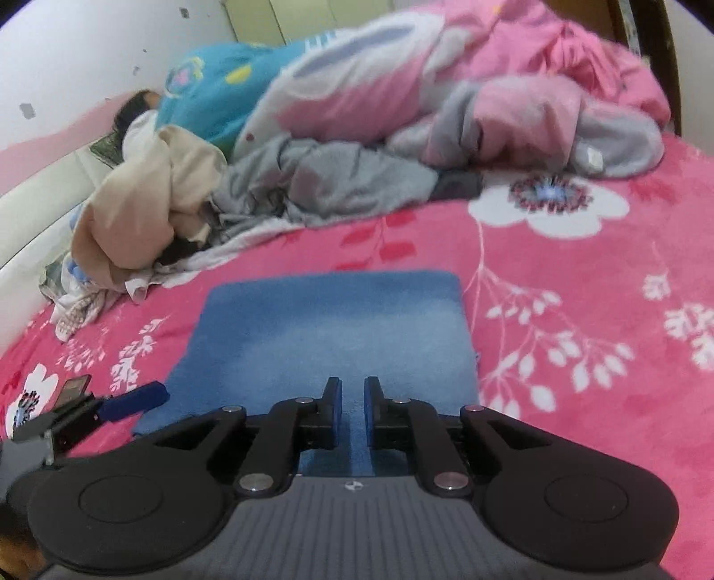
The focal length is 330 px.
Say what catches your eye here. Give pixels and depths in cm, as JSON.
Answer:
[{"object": "folded blue garment", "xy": [339, 321], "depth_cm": 24.4}]

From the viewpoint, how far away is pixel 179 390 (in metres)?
0.22

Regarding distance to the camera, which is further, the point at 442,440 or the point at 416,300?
the point at 416,300

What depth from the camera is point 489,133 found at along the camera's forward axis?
0.41 meters

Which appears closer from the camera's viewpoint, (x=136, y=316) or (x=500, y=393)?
(x=500, y=393)

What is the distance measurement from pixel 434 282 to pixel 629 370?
171mm

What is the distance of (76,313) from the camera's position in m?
0.51

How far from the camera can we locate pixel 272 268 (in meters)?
0.45

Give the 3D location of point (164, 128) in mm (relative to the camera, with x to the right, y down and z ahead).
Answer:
(-351, -328, 482)

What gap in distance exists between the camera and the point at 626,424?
0.14m

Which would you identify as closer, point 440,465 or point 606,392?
point 440,465

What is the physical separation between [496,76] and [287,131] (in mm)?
443

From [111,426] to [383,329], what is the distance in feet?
0.97

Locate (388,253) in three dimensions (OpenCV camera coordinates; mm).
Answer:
(41, -64, 401)

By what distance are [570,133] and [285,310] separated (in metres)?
0.48

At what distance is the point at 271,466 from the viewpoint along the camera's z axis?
59 millimetres

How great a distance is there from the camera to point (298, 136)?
1.813 feet

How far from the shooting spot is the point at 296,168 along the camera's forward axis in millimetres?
504
